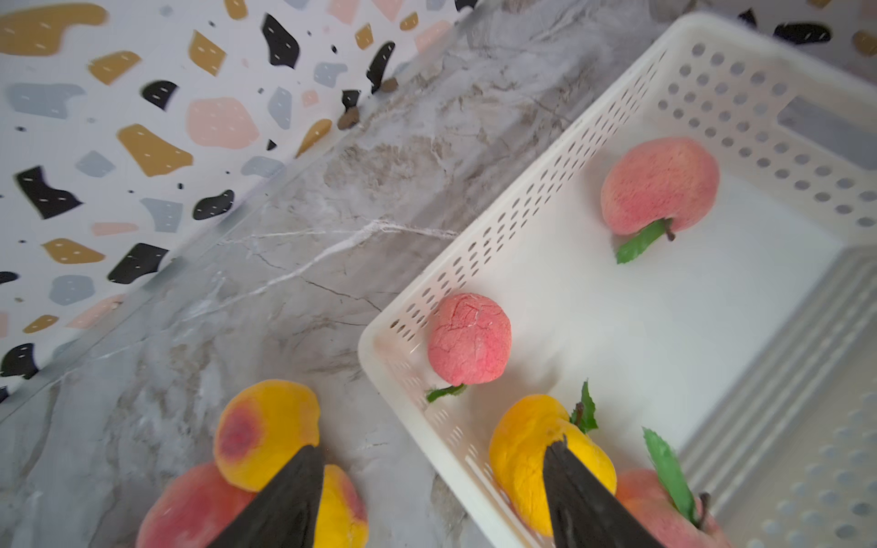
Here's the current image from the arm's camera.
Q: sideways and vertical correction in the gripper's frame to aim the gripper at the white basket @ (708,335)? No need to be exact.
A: It's 21 cm to the right and 5 cm down.
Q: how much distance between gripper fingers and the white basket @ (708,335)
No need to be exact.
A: Around 26 cm to the white basket @ (708,335).
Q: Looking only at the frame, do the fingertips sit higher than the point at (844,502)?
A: Yes.
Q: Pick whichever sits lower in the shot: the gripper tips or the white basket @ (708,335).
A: The gripper tips are lower in the shot.
